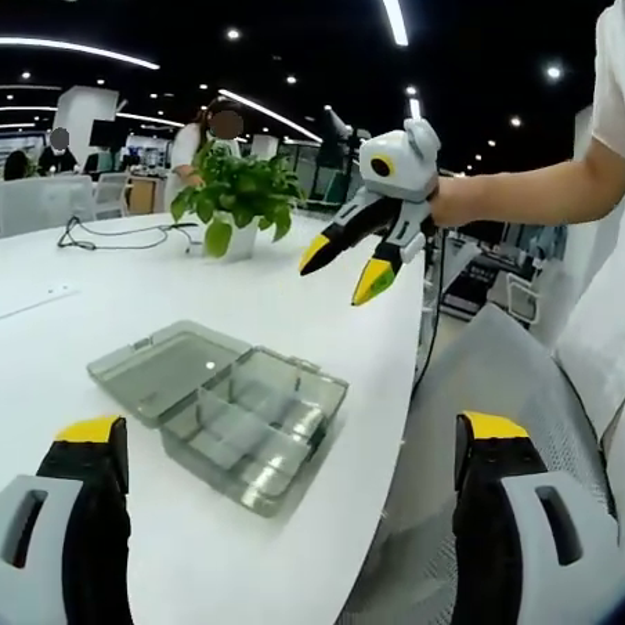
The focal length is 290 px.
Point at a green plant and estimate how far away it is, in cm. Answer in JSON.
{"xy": [246, 190], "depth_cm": 66.5}
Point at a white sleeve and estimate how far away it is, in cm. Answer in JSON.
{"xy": [185, 147], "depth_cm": 135.0}
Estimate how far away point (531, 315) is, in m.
1.794
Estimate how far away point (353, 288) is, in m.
0.734
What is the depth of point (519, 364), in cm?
22.5
